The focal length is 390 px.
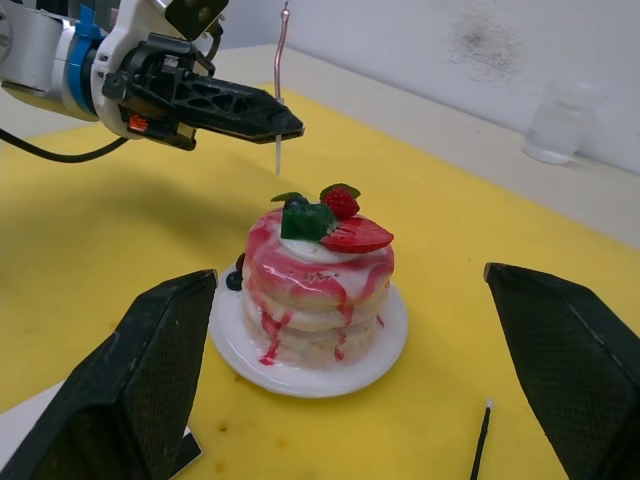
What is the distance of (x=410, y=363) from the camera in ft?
0.756

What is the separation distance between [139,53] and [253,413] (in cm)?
20.0

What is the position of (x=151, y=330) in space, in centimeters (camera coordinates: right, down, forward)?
(-2.9, 1.6, 6.7)

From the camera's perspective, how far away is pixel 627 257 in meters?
0.341

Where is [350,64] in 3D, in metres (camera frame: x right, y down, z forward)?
(0.065, -0.347, 0.781)

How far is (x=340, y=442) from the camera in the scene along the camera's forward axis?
7.48 inches

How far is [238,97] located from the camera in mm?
211

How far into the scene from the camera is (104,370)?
0.060 meters

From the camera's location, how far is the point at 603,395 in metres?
0.062

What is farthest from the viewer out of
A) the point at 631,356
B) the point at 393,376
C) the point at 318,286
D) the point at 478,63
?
the point at 478,63

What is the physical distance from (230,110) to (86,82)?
0.295ft

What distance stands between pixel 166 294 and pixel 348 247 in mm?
113

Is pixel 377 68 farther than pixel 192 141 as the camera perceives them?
Yes

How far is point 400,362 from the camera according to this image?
23.1cm

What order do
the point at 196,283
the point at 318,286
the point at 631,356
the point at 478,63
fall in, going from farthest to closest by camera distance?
1. the point at 478,63
2. the point at 318,286
3. the point at 196,283
4. the point at 631,356

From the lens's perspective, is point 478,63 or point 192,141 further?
point 478,63

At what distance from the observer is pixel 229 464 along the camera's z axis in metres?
0.176

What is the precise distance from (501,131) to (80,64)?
56.4cm

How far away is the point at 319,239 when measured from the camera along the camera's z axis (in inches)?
7.29

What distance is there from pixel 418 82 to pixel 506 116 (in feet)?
0.551

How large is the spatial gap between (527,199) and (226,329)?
343 millimetres

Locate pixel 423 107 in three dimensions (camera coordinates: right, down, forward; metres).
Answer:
(0.174, -0.216, 0.646)

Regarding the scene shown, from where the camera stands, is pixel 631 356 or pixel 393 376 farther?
pixel 393 376
